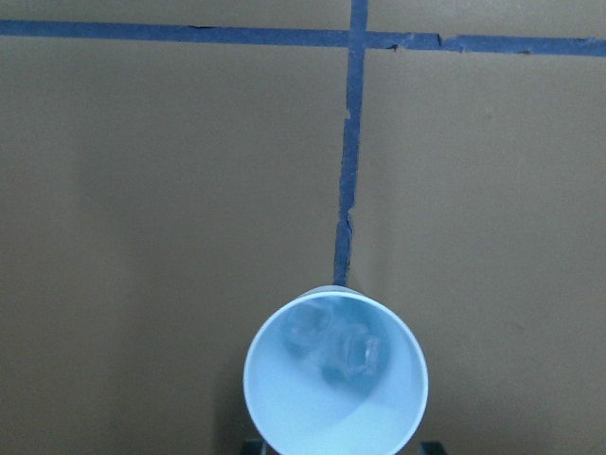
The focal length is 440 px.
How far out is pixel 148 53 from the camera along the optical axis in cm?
26.9

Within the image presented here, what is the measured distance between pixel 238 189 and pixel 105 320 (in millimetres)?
118

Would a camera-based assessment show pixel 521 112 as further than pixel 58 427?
No

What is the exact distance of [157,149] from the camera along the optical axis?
0.887ft

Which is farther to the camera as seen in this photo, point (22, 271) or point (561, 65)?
point (22, 271)

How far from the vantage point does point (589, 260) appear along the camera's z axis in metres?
0.26

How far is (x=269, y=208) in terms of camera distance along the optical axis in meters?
0.27

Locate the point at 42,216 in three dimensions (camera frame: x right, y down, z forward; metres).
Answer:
(-0.165, -0.006, 0.276)

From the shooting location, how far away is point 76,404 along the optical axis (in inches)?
10.93

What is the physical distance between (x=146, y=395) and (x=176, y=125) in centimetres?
17.0

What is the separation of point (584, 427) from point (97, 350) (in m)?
0.30

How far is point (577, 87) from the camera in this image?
0.25 metres

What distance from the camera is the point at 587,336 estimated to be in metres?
0.26

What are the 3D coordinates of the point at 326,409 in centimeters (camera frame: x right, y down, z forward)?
(1.2, 9.7, 23.2)

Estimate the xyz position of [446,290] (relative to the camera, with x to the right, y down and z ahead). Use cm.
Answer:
(8.5, 3.8, 26.2)

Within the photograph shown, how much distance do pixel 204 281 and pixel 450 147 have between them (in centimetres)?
16.9

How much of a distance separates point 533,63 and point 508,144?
49mm

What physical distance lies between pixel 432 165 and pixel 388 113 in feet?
0.13

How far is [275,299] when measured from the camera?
26.8 centimetres

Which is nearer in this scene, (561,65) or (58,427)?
(561,65)

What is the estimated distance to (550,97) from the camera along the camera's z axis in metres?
0.26
